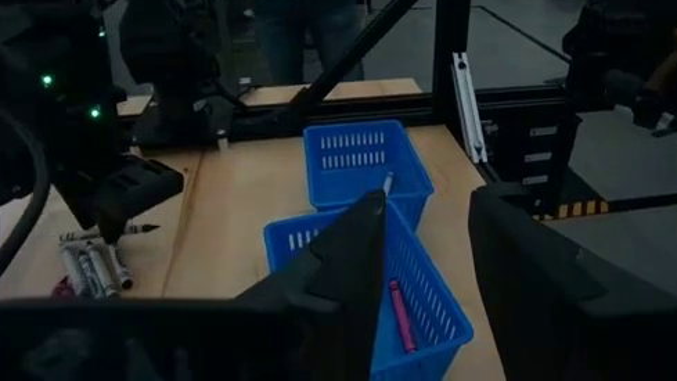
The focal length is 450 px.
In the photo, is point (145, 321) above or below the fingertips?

below

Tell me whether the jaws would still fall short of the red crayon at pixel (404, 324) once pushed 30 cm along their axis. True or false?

false

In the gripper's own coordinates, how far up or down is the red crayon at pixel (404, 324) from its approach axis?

down 19.6 cm

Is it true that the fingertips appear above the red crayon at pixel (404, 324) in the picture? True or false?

true

